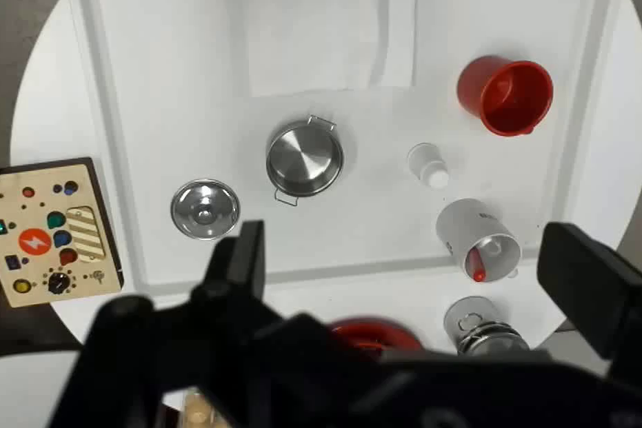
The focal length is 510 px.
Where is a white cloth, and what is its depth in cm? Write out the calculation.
Pixel: (329, 13)
Edges: (246, 34), (414, 23)
Size in the image = √((414 − 246)² + (34 − 23)²) = 168 px
True size ≈ 20.1 cm
Distance = focal length × true size / size in the image = 510 × 20.1 / 168 = 61.0 cm
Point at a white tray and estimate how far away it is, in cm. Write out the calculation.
Pixel: (516, 3)
Edges: (95, 128), (591, 113)
Size in the image = √((591 − 95)² + (128 − 113)²) = 496 px
True size ≈ 63.1 cm
Distance = focal length × true size / size in the image = 510 × 63.1 / 496 = 64.9 cm
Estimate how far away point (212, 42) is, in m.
0.606
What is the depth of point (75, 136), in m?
0.640
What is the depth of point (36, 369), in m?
1.167
